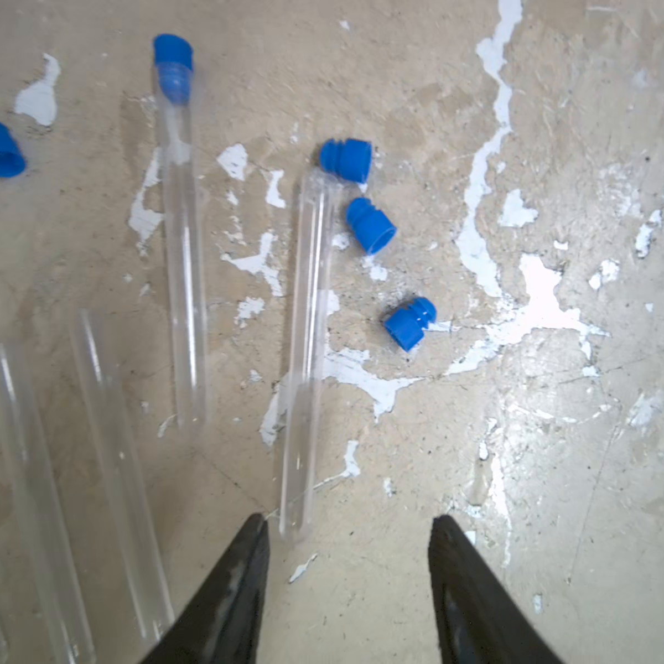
Query: How much more must the gripper move forward for its fingers to be level with the loose stopper at (345, 160)?
Result: 0.107 m
Query: How far must you still advance to be level with the blue stopper at (172, 57)?
Result: 0.135 m
Query: Sideways move to line up with the loose stopper at (345, 160), please.
Result: 0.002 m left
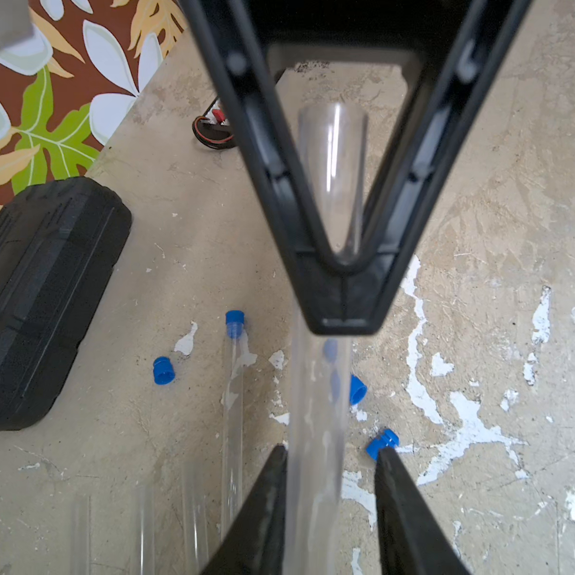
Query: How much more must the gripper move forward for its fingers to be level with the black case at (9, 308)?
Result: 0.189 m
Query: Sideways move to line up with the black case at (9, 308), please.
Result: 0.293 m left
